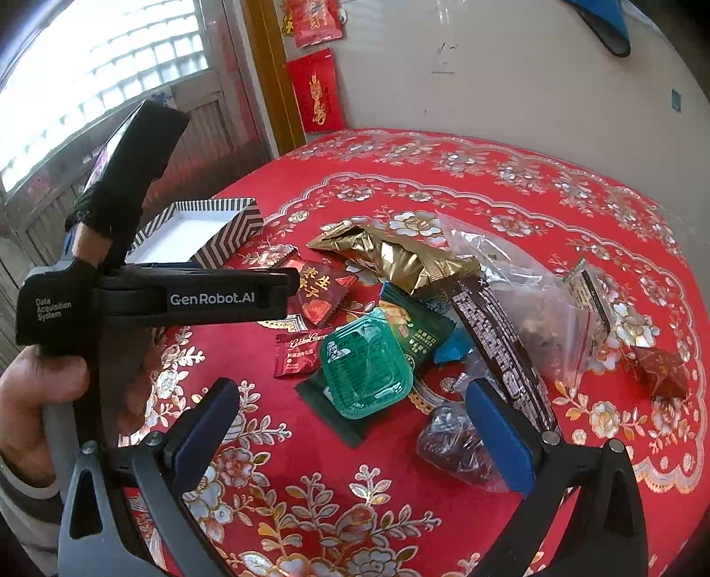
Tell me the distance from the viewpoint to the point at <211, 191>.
25.2 in

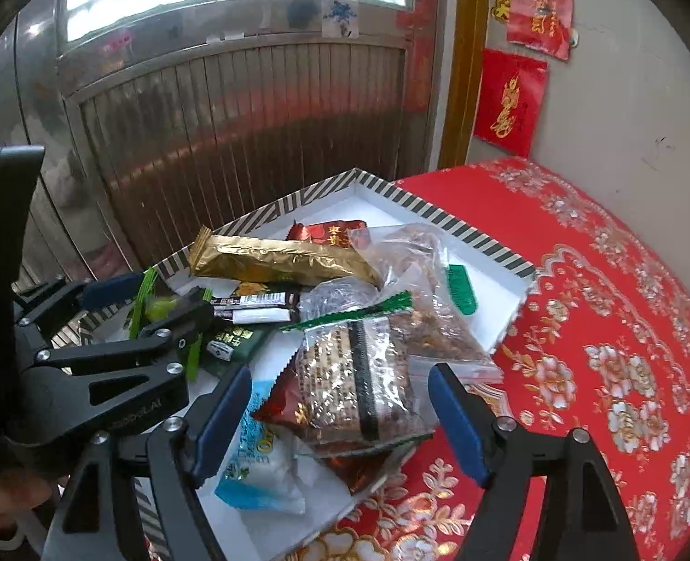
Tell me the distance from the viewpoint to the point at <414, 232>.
7.5 in

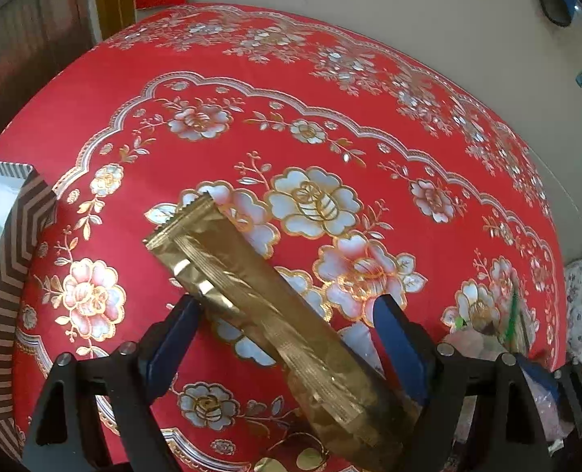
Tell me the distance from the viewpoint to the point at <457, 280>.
6.2 in

